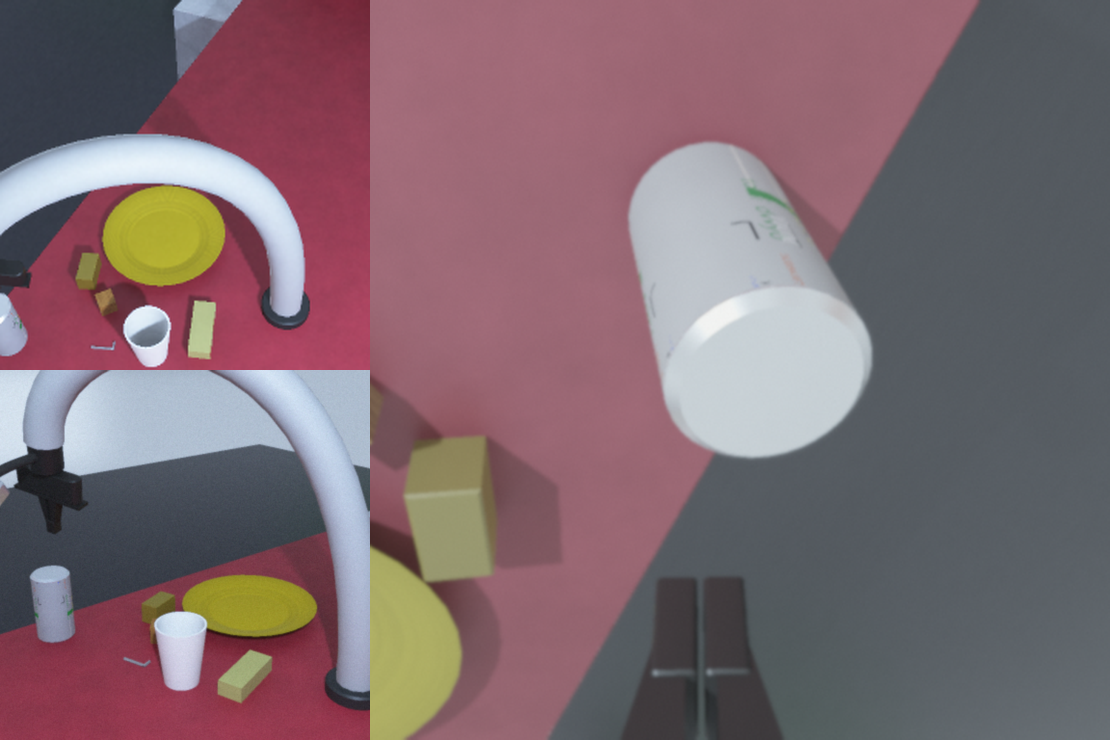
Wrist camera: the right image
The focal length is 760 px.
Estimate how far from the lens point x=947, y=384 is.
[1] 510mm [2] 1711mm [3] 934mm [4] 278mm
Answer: [2]
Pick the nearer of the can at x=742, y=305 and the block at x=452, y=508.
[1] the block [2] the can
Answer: [2]
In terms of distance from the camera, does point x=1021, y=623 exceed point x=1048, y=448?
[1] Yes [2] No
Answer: [1]
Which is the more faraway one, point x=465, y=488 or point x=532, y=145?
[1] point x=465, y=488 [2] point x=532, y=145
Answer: [1]
